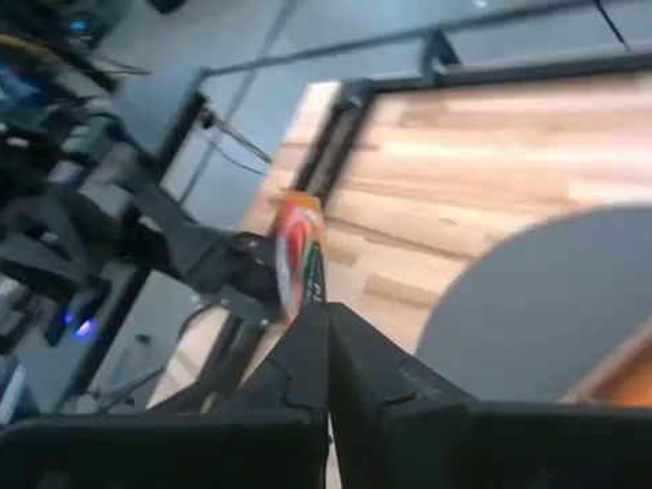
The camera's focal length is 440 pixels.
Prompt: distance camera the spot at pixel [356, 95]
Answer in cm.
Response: 74

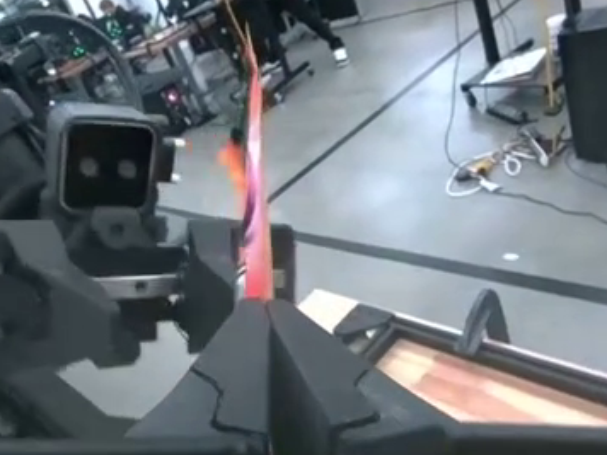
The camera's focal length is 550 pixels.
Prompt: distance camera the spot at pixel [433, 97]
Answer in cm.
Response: 377

